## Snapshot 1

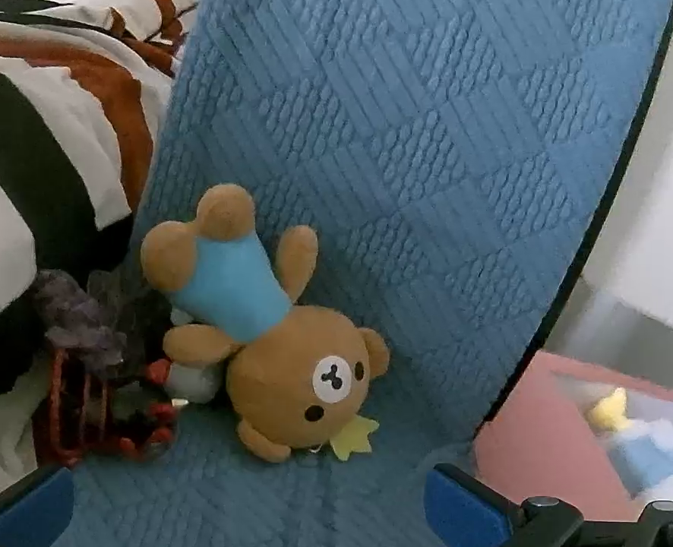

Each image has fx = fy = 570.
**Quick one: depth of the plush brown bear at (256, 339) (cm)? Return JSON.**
{"result_cm": 43.4}

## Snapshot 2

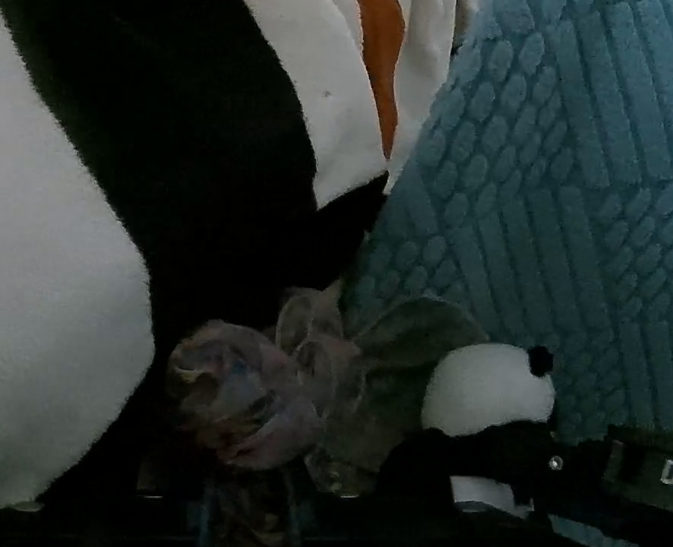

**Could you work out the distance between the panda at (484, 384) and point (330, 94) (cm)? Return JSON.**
{"result_cm": 12.2}

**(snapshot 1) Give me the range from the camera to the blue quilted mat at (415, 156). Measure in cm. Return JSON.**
{"result_cm": 45.2}

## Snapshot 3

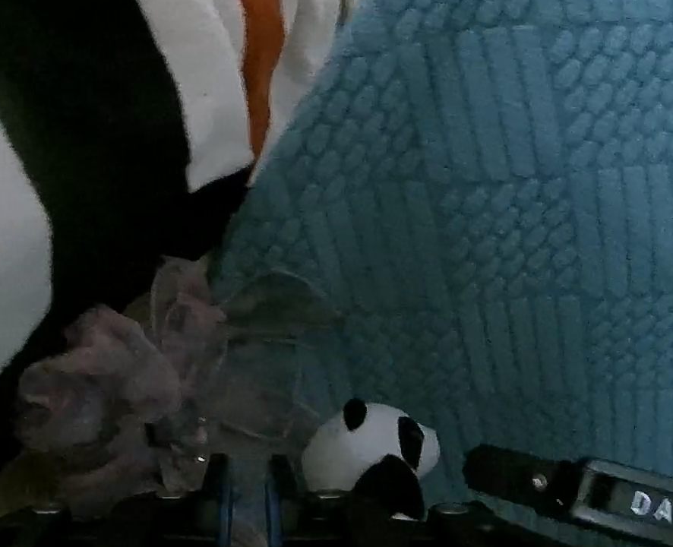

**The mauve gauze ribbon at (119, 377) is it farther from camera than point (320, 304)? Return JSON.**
{"result": false}

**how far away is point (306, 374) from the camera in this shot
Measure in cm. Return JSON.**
{"result_cm": 27.7}

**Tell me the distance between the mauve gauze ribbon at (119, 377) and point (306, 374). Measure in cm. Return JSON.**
{"result_cm": 12.1}

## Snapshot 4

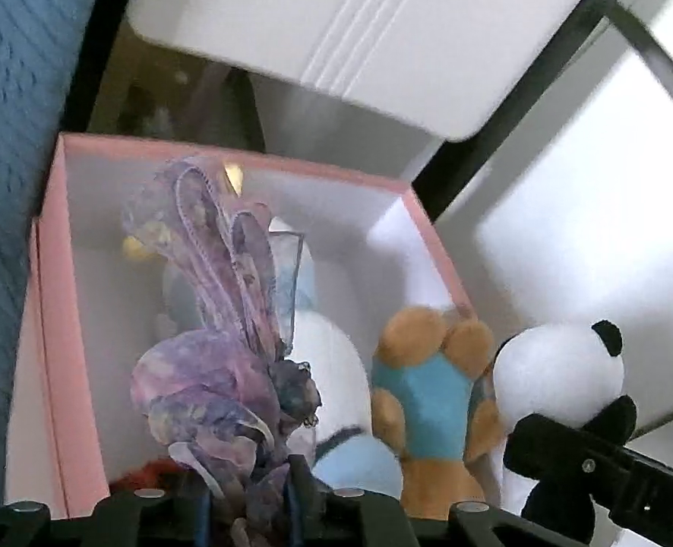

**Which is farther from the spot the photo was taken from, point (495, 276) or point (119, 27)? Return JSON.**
{"result": "point (495, 276)"}

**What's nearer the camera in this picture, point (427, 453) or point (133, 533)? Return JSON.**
{"result": "point (133, 533)"}

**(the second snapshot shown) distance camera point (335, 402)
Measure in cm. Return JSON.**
{"result_cm": 20.3}

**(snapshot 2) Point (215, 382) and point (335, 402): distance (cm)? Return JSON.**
{"result_cm": 8.1}

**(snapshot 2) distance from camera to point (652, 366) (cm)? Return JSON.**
{"result_cm": 21.5}

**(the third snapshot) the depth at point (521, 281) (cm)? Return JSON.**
{"result_cm": 25.7}

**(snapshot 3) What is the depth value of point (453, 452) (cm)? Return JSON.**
{"result_cm": 29.5}

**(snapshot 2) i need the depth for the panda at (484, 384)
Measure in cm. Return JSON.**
{"result_cm": 21.6}

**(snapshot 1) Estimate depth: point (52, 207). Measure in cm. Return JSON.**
{"result_cm": 38.6}

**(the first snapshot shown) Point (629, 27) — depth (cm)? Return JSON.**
{"result_cm": 39.1}

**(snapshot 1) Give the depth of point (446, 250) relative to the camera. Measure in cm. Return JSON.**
{"result_cm": 47.7}

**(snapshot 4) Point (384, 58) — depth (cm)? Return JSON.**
{"result_cm": 41.1}

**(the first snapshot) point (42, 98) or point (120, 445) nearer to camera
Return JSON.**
{"result": "point (120, 445)"}

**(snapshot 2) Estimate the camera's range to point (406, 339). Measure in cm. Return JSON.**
{"result_cm": 23.2}

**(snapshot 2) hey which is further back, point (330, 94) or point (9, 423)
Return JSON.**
{"result": "point (330, 94)"}

